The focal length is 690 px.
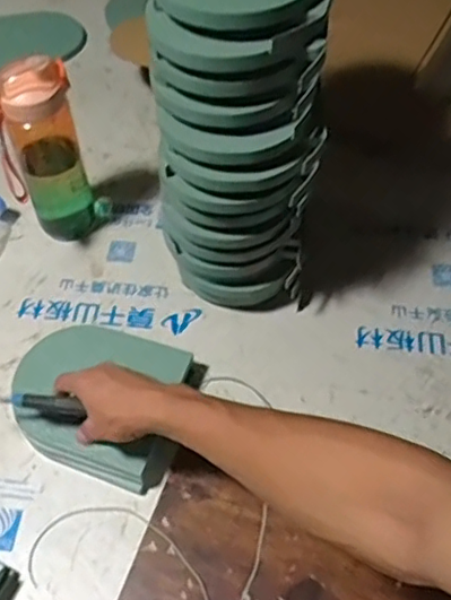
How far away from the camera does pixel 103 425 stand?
2.006 feet

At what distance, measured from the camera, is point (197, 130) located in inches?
23.80

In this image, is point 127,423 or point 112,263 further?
point 112,263

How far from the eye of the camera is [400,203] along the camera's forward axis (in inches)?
34.63

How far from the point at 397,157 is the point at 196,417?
49.8 centimetres

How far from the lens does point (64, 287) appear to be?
2.748 feet

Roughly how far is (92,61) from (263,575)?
2.645ft

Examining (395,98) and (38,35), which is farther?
(38,35)

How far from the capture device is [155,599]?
0.63 metres

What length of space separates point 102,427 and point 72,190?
1.103ft

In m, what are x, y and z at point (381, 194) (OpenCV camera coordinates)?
(0.198, -0.134, 0.881)

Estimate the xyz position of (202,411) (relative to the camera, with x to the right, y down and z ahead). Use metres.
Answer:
(-0.018, 0.089, 0.543)

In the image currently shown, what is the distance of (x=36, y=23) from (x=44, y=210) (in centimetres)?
47.6

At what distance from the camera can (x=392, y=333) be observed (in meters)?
0.80

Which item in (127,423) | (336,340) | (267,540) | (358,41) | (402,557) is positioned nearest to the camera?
(402,557)

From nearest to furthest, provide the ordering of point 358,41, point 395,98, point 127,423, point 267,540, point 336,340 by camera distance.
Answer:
1. point 127,423
2. point 267,540
3. point 336,340
4. point 395,98
5. point 358,41

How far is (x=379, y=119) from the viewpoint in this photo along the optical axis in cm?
87.3

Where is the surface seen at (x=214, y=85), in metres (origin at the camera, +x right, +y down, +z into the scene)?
(-0.009, -0.178, 0.566)

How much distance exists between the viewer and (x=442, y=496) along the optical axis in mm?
387

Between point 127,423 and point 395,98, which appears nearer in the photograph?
point 127,423

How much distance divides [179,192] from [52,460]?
1.004ft

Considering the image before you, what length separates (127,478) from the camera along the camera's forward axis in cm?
68.0

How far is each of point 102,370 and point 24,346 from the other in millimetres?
191
